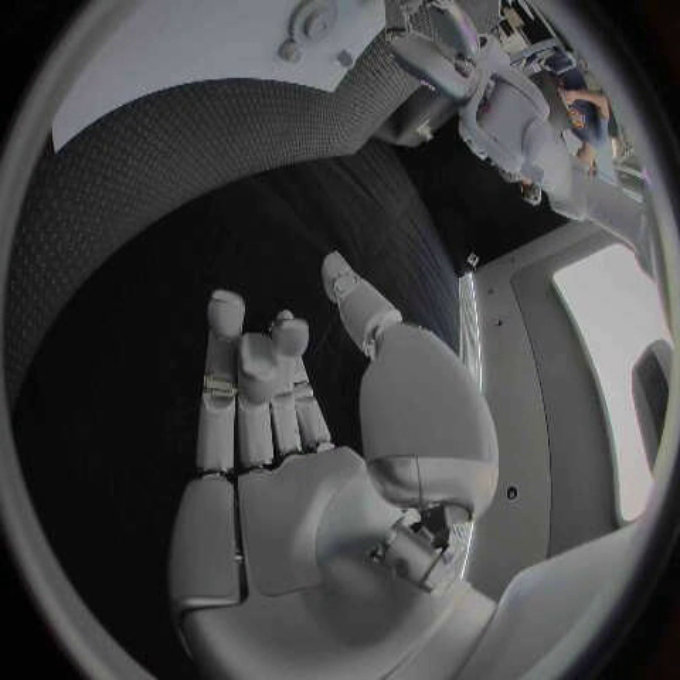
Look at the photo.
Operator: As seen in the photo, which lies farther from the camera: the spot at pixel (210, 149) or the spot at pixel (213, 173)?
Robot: the spot at pixel (213, 173)
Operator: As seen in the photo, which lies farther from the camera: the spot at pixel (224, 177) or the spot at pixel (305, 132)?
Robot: the spot at pixel (305, 132)
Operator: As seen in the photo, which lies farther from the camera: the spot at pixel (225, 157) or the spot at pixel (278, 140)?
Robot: the spot at pixel (278, 140)
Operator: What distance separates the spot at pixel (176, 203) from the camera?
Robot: approx. 7.7 inches
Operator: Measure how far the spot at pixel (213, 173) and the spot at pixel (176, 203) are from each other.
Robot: approx. 2.7 inches
